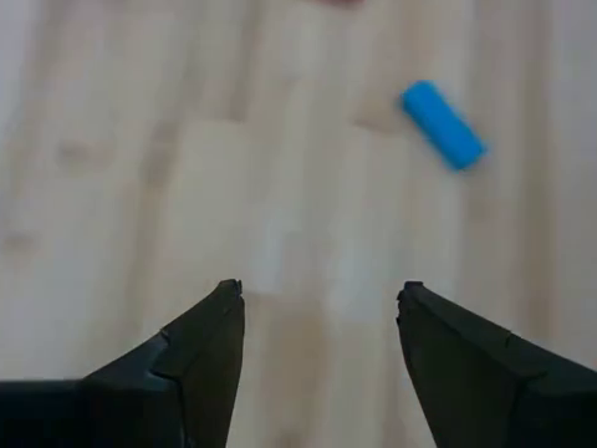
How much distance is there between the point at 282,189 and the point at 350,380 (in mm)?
149

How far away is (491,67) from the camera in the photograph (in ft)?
1.134

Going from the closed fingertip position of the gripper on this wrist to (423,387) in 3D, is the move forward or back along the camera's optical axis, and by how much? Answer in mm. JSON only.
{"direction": "back", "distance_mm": 20}

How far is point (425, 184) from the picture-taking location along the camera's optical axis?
1.054 feet

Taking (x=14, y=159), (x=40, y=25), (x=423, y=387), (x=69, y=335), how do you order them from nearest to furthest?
(x=423, y=387)
(x=69, y=335)
(x=14, y=159)
(x=40, y=25)

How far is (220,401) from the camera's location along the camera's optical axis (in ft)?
0.257

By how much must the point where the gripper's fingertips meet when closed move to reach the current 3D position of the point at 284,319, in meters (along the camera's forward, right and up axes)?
(0.184, -0.017, -0.049)

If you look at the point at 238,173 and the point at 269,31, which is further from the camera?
the point at 269,31

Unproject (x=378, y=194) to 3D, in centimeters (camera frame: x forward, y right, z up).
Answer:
(31.7, 6.2, 2.3)

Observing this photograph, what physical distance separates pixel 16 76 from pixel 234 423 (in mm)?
317

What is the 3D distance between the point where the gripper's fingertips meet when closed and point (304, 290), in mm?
191

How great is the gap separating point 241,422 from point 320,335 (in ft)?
0.267

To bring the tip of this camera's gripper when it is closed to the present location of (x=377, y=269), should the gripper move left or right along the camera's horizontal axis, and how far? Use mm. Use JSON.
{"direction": "right", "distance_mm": 53}

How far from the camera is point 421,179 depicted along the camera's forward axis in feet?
1.056

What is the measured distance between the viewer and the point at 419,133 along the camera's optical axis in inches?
12.96

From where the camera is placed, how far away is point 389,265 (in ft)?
1.006

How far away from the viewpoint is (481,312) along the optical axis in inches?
12.01

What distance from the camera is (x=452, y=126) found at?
31.5cm

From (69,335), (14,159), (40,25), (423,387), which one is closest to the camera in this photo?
(423,387)

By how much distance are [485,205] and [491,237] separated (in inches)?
0.98

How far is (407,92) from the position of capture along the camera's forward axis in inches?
12.71

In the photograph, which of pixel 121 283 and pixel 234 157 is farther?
pixel 234 157

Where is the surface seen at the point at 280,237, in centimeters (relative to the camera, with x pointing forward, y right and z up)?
(30.5, -1.4, -1.0)

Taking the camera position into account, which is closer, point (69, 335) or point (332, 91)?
point (69, 335)

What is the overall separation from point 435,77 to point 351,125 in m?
0.085

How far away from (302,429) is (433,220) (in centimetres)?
18.2

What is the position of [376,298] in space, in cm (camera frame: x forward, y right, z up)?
(30.1, 5.8, -5.5)
